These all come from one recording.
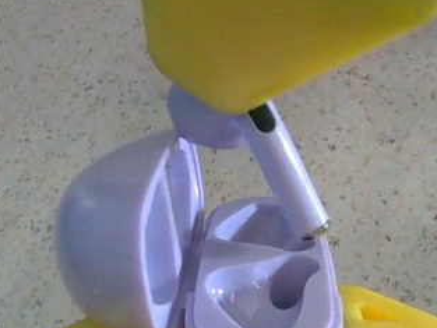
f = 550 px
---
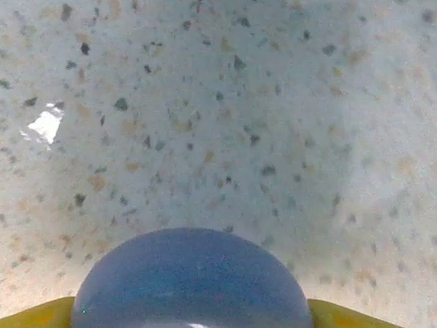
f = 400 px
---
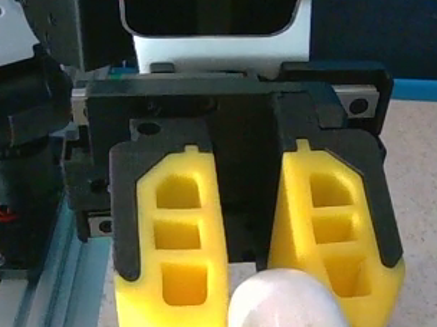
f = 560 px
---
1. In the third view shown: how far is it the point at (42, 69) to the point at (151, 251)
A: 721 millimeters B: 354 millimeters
B
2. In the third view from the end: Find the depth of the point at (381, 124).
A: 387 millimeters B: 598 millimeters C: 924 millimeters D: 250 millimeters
D
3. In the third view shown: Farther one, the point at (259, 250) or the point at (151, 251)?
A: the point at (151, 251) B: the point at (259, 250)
B
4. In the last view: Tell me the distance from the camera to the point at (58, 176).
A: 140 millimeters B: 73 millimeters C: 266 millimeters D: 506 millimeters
D
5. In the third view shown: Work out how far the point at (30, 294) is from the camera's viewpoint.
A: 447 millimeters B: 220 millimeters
A
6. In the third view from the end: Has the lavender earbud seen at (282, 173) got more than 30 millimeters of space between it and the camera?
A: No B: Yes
B
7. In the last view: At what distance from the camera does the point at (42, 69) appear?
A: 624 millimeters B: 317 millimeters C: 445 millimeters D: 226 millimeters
C
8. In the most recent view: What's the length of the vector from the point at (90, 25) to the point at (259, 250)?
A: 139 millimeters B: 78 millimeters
A
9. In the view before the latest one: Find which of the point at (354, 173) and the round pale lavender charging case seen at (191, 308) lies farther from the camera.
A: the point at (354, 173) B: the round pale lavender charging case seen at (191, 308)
A
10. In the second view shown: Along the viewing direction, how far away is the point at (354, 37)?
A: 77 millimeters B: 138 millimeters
A
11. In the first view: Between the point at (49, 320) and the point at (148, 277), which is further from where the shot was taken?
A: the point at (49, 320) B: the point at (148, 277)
A
